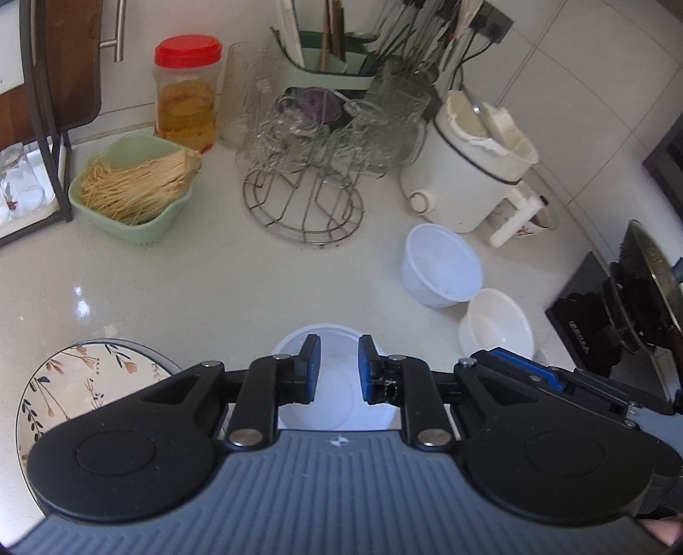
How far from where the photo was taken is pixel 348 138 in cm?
40.1

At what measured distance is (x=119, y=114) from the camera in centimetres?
36.6

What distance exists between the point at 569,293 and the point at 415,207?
1.291ft

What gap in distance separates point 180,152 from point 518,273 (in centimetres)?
55.3

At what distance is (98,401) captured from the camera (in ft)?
0.625

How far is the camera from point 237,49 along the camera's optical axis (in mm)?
355

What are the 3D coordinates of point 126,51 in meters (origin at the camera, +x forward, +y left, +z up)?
(0.285, 0.293, 0.295)

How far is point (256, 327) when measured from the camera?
0.312 meters

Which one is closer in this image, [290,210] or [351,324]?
[351,324]

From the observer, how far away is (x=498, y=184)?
1.345 ft

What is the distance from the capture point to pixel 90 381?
19.3cm

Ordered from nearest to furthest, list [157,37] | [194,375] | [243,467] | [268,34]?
[243,467], [194,375], [157,37], [268,34]

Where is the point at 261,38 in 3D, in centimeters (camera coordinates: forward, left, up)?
(38.6, 12.1, 35.0)

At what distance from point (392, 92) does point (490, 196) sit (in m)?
0.214

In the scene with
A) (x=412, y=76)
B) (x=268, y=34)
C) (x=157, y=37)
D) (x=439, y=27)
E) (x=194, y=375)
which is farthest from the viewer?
(x=412, y=76)

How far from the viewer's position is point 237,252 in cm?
35.4

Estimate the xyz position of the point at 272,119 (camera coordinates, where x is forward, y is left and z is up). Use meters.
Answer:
(0.336, 0.079, 0.170)

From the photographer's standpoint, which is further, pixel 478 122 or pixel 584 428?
pixel 478 122

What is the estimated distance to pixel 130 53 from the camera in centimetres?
29.1

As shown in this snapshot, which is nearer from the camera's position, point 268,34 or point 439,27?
point 268,34

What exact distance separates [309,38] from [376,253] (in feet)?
1.162

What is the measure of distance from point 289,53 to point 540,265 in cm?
59.4

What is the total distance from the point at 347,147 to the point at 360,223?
4.19 inches
